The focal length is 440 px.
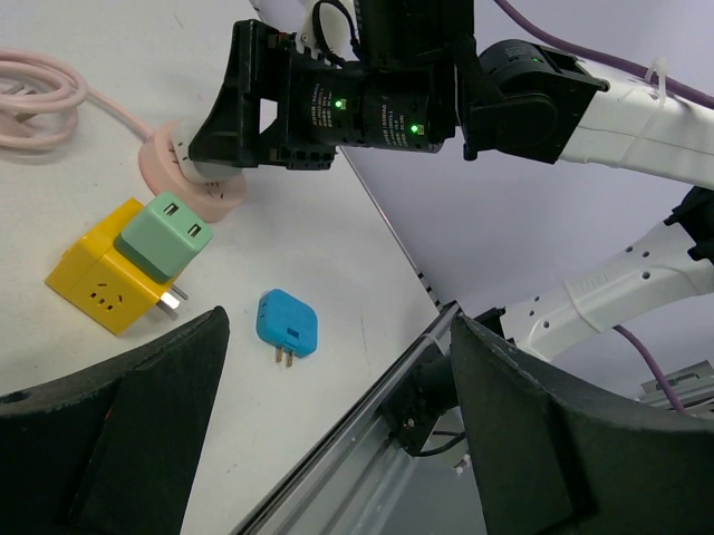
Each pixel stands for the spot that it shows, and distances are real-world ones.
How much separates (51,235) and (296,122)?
0.191m

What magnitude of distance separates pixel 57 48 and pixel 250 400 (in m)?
0.359

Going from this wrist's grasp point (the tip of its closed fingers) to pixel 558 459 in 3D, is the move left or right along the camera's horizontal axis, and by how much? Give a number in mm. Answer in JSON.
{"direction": "right", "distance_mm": 39}

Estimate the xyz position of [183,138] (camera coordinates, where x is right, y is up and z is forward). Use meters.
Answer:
(-0.160, 0.122, 0.404)

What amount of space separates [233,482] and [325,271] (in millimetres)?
279

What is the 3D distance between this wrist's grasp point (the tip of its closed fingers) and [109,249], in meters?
0.185

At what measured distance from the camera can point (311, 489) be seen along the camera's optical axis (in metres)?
0.369

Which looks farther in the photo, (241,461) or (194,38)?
(194,38)

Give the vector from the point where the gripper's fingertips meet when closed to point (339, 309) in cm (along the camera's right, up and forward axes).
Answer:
(-1.3, -2.9, 38.0)

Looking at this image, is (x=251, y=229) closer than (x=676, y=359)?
Yes

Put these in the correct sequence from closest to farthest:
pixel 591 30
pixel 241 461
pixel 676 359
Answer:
pixel 241 461 → pixel 591 30 → pixel 676 359

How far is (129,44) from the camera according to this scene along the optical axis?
1.536 feet

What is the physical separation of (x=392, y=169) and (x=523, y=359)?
74.8cm

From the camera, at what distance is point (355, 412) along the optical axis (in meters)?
0.482

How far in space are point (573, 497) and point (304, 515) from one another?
0.336 metres

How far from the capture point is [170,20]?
1.812 ft

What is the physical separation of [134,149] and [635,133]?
408mm

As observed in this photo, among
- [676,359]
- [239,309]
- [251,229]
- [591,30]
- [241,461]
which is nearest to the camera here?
[241,461]

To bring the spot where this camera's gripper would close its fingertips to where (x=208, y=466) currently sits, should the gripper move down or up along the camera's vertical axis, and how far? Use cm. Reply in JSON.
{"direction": "down", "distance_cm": 12.3}

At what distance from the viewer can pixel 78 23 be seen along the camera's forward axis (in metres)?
0.423

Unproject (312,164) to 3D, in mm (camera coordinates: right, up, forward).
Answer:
(-35, 88, 364)

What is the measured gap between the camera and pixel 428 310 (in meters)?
0.724

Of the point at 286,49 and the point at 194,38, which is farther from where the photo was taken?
the point at 194,38

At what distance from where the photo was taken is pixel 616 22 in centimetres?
61.2

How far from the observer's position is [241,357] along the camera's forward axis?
380mm

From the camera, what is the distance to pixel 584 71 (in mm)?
280

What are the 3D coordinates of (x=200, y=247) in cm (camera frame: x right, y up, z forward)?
(-9.3, 1.3, 26.2)
